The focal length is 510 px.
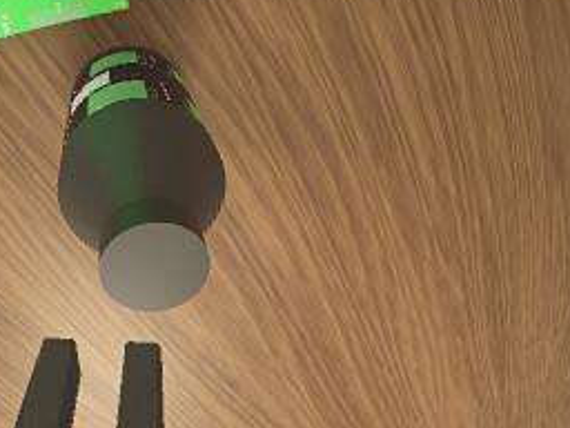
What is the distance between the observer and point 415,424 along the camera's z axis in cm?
51.1

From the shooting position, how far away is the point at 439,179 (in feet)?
1.097

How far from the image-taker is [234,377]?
0.378 m

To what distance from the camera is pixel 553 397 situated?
609mm

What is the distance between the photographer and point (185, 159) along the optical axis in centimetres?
15.0

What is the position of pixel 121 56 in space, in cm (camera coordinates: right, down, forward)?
(-6.9, -7.0, 20.9)

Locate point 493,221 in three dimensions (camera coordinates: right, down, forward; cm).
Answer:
(16.2, 0.4, 37.4)

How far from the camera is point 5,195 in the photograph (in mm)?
245

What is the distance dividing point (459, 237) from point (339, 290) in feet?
0.332

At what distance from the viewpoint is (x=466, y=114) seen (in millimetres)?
314

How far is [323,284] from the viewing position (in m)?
0.352

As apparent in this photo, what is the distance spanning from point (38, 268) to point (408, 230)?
9.64 inches

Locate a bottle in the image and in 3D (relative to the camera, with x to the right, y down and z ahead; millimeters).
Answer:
(141, 179), at (-40, -10, 138)
